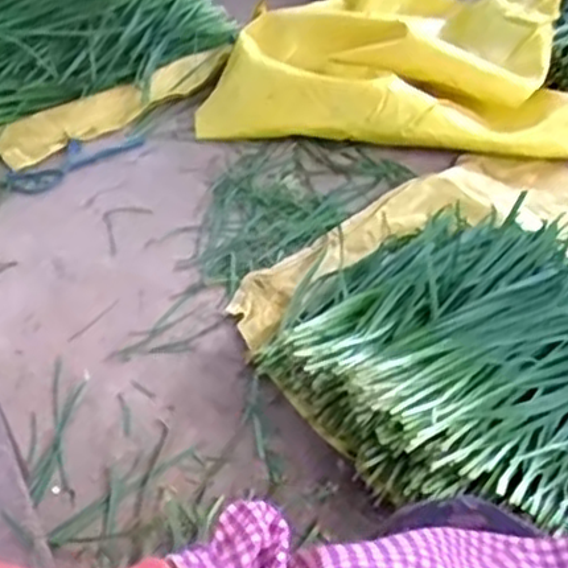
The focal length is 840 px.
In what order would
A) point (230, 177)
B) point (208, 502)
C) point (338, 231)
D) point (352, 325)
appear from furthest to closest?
point (230, 177), point (338, 231), point (352, 325), point (208, 502)

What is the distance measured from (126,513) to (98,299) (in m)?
0.319

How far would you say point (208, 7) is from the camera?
1.507m

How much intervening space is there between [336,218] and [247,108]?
244mm

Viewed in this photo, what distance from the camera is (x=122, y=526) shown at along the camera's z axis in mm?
804

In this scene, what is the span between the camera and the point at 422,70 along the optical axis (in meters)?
1.274

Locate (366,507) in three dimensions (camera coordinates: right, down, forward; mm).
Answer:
(79, 216, 823)

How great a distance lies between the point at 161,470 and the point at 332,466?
0.566 ft

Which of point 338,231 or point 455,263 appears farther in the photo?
point 338,231

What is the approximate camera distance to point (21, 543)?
0.563m

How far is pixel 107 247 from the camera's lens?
111.4 centimetres

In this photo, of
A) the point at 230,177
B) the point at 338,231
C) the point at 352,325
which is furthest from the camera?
the point at 230,177

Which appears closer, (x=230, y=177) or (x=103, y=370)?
(x=103, y=370)

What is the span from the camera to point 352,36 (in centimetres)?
123.9

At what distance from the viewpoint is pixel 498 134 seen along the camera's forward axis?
1259 millimetres

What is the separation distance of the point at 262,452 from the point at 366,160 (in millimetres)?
530

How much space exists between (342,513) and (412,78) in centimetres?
72.7

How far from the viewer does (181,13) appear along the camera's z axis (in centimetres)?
142.5

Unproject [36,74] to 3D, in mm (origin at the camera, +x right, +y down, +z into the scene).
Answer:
(-394, -334, 1317)

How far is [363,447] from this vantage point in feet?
2.755

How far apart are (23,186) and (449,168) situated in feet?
2.023

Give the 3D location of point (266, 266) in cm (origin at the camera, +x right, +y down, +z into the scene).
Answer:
(-2.3, -2.3, 107.3)
